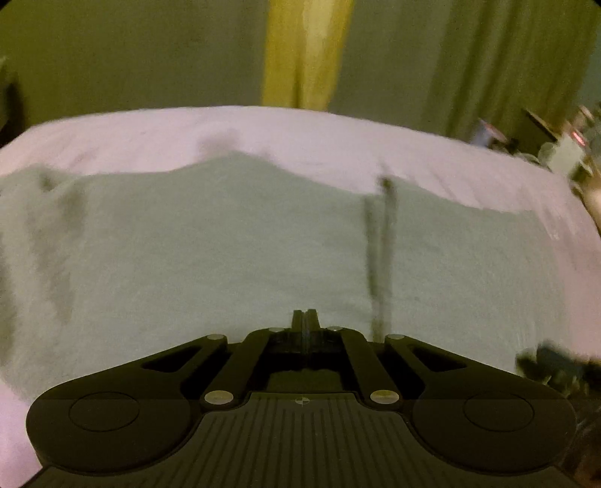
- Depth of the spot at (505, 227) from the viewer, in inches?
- 9.1 inches
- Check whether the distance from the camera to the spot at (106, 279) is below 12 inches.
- yes
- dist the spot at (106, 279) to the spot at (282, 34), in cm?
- 101.1 centimeters
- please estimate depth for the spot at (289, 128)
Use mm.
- 348 millimeters
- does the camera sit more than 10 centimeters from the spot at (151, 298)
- yes
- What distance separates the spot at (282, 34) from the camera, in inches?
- 31.2 inches
